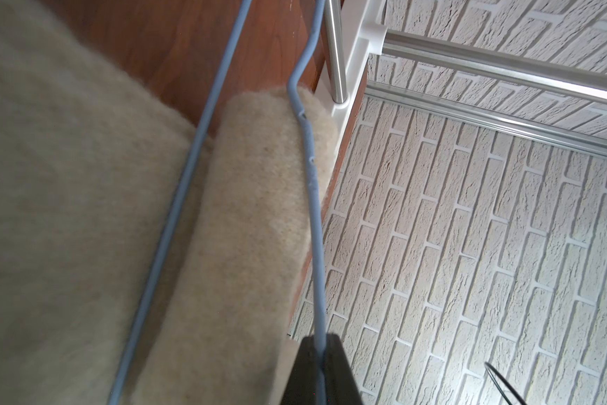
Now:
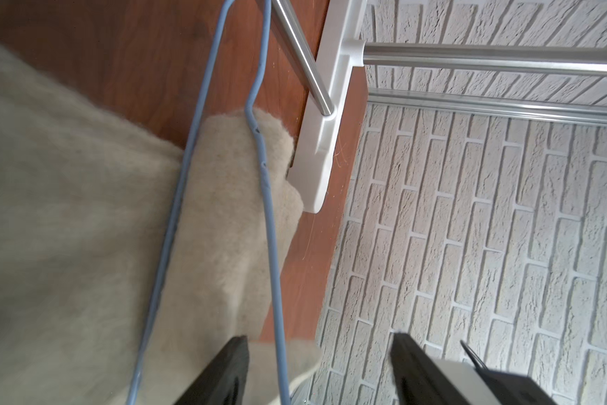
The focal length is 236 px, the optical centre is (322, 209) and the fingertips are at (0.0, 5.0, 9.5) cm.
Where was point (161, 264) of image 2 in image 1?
[155, 269]
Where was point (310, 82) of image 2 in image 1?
[332, 63]
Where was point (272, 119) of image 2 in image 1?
[321, 107]
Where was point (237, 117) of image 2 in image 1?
[283, 99]
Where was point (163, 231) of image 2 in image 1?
[159, 228]
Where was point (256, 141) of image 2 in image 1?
[303, 129]
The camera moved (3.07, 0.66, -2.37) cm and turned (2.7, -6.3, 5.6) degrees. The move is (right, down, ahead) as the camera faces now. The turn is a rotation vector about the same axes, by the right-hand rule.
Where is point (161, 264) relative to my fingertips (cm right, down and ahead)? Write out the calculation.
Same point in image 1: (155, 269)
Lens distortion: small
With the camera's turn undone = (155, 269) rotated by (-2.7, 6.3, -5.6) degrees = (196, 291)
Disparity in x = 196 - 161 = 35 px
Pixels from centre = 196 - 322 = -126 px
Depth = (focal length * move right - pixels from centre * move ahead) / disparity = (236 * 3.07 - (-126) * (-2.37)) / 35 = (724.52 - 298.62) / 35 = 425.9 / 35 = 12.2 cm
Right of the camera ≈ -8.3 cm
Down from the camera ≈ 2.6 cm
Offset = (right, down, depth) - fingertips = (-8.3, 2.6, 12.2) - (0.0, 5.0, 9.5) = (-8.3, -2.4, 2.7) cm
Between the fingers? no
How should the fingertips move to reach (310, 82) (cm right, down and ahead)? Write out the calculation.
Same point in image 1: (332, 63)
Lens distortion: small
With the camera's turn undone = (332, 63) rotated by (-2.7, 6.3, -5.6) degrees = (344, 75)
Disparity in x = 344 - 310 = 34 px
Pixels from centre = 344 - 322 = 22 px
Depth = (focal length * move right - pixels from centre * move ahead) / disparity = (236 * 3.07 - 22 * (-2.37)) / 34 = (724.52 - (-52.14)) / 34 = 776.66 / 34 = 22.8 cm
Right of the camera ≈ -1.2 cm
Down from the camera ≈ -11.4 cm
Offset = (right, down, depth) - fingertips = (-1.2, -11.4, 22.8) - (0.0, 5.0, 9.5) = (-1.2, -16.4, 13.3) cm
Between the fingers? no
